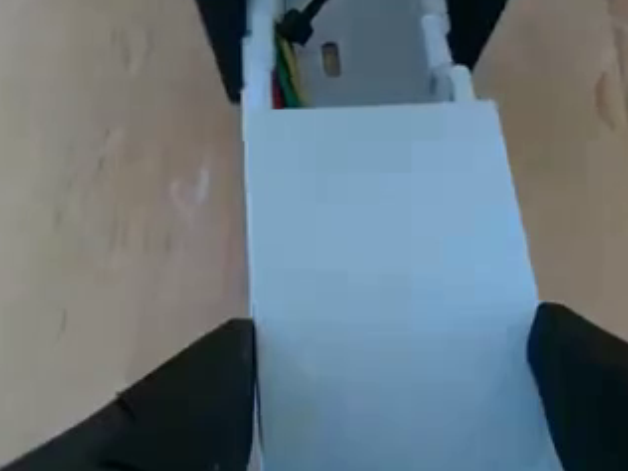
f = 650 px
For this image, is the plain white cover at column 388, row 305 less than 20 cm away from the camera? yes
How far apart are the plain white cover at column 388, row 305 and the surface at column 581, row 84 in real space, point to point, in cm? 11.2 cm
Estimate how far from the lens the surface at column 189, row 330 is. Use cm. 15.5 cm
